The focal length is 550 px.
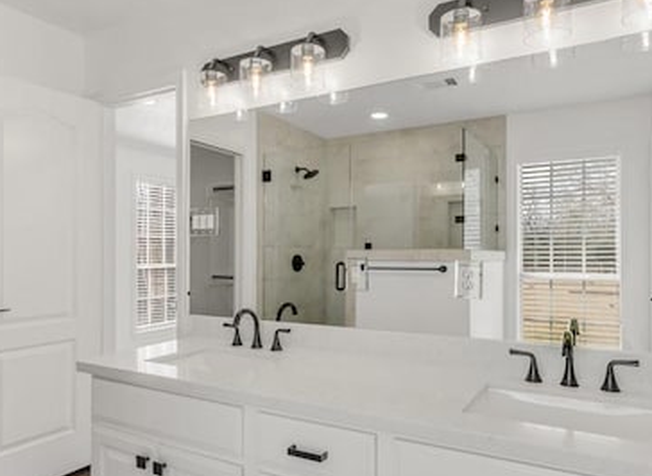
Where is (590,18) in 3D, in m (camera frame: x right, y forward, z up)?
(0.86, 1.87, 0.72)

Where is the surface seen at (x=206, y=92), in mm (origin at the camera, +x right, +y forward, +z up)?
(-586, 2659, 713)

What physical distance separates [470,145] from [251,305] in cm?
118

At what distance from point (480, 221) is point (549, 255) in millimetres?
256

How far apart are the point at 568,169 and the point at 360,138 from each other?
2.56 feet

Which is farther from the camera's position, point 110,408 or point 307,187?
point 307,187

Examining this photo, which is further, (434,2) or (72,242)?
(72,242)

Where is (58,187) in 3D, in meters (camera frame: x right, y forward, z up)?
(-1.45, 2.88, 0.28)

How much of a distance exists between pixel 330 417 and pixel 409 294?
2.43ft

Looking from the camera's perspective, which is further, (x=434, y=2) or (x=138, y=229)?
(x=138, y=229)

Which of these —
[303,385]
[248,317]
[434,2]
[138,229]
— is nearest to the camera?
[303,385]

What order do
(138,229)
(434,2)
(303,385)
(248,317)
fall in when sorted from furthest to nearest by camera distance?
1. (138,229)
2. (248,317)
3. (434,2)
4. (303,385)

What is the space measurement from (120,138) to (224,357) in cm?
284

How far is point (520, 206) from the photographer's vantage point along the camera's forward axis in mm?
1982

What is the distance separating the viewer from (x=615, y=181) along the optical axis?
6.07 ft

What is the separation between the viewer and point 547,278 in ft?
6.35

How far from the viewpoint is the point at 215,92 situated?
2.62 meters

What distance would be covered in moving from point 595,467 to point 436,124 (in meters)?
1.29

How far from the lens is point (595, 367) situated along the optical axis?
1827mm

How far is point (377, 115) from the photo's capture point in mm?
2232

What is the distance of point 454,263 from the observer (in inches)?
81.8

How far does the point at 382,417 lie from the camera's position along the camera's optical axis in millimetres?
1476

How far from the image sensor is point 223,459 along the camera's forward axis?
1.75m
